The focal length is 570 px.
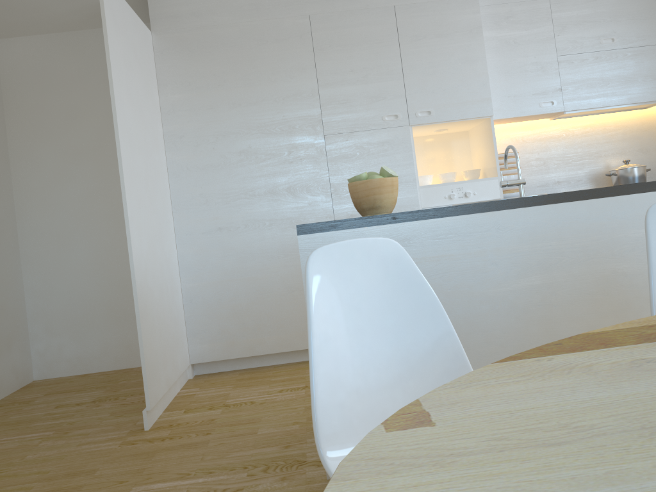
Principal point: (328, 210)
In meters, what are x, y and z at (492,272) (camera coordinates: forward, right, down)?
(2.14, 0.62, 0.24)

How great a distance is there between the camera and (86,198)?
4.48 meters

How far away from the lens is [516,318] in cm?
214

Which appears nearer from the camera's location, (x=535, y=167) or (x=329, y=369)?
(x=329, y=369)

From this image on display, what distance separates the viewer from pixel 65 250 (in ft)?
14.6

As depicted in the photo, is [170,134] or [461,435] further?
[170,134]

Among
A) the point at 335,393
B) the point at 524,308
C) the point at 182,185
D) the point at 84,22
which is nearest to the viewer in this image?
the point at 335,393

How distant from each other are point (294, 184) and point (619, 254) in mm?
2247

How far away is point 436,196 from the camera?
13.0 ft

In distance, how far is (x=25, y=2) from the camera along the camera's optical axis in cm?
391

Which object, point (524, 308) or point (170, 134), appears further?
point (170, 134)

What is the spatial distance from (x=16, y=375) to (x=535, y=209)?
12.8 feet

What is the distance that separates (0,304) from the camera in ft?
13.4

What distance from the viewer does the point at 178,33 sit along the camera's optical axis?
3.93 metres

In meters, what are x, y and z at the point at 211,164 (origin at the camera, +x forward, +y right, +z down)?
(3.91, -0.81, -0.31)

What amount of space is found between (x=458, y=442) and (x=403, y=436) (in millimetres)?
55

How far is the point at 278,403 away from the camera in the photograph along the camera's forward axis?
121 inches

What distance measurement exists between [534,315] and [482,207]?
1.48 feet

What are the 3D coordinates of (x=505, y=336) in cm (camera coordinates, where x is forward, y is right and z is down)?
(213, 67, 48)

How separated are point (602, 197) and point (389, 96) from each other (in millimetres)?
2043

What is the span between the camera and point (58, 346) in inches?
175

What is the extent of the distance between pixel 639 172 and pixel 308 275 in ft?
13.1

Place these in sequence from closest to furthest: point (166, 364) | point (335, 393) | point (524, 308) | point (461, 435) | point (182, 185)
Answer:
1. point (461, 435)
2. point (335, 393)
3. point (524, 308)
4. point (166, 364)
5. point (182, 185)
